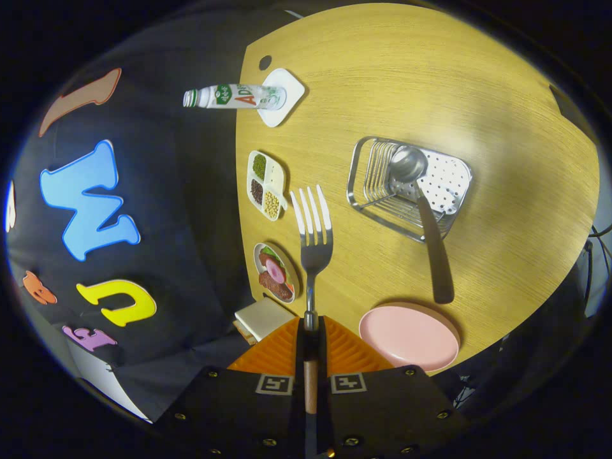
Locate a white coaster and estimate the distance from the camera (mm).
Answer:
(285, 95), 357 mm

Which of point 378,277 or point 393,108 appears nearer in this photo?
point 393,108

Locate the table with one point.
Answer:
[410,76]

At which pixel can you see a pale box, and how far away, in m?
[264, 317], 0.568 m

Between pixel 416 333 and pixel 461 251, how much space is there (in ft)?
0.602

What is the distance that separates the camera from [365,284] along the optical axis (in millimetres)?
347

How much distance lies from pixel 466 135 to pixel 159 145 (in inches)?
24.20

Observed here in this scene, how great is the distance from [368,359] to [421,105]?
0.969ft

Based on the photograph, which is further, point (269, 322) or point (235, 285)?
point (235, 285)

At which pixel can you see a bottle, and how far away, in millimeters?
(232, 97), 286 millimeters

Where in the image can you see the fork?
[314, 240]

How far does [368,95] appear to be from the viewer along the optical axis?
238 mm

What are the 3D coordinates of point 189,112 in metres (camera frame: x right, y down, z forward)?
(-0.309, -0.358, 0.404)

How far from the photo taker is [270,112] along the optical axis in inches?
16.20

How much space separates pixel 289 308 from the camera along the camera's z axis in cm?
61.5

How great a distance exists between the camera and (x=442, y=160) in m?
0.190

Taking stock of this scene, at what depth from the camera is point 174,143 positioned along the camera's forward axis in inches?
16.57

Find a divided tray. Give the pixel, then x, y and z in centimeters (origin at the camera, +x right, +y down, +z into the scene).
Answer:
[267,185], at (-9.2, -12.1, 48.2)

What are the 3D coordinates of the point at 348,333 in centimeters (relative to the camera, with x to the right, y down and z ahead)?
(2.4, 6.8, 10.4)

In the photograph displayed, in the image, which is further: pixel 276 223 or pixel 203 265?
pixel 203 265

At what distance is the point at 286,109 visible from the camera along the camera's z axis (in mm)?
371

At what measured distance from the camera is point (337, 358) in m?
0.076

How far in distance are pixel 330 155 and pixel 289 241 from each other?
0.254 meters
